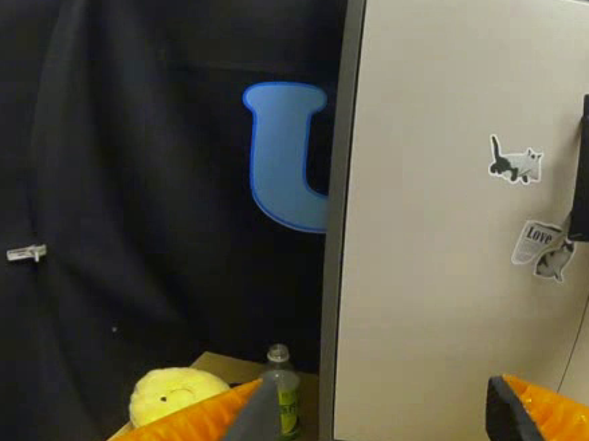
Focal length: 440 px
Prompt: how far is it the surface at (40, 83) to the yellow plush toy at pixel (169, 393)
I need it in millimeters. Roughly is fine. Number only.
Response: 748

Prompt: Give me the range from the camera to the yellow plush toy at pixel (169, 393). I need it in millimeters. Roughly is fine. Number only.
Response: 614

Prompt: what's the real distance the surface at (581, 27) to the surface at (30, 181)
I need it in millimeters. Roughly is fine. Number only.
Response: 1020

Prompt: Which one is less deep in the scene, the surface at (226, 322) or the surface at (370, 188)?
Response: surface at (370, 188)

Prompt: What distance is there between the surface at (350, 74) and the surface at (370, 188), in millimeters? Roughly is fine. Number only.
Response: 123

